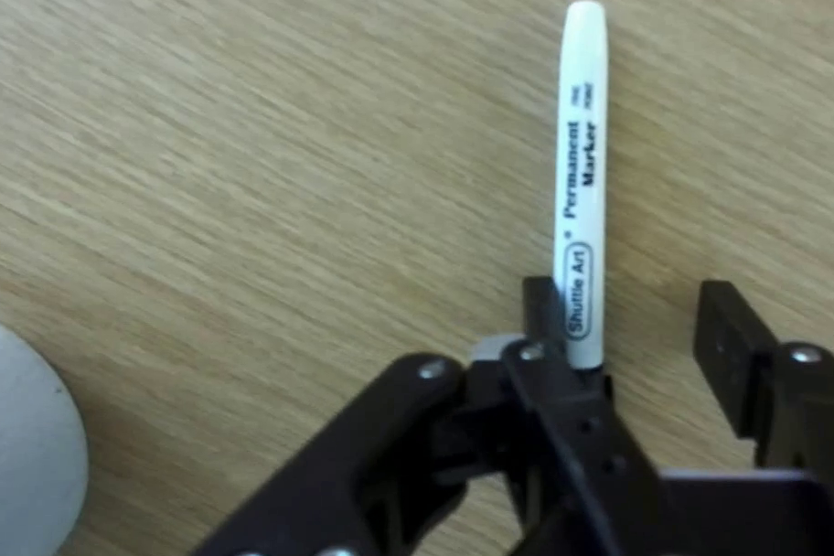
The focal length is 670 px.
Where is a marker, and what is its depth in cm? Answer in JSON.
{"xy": [583, 166], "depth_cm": 15.2}
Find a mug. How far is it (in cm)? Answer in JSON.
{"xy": [0, 441], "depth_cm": 14.8}
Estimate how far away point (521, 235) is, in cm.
16.4
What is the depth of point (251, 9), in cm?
15.4
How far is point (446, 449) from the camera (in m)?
0.12
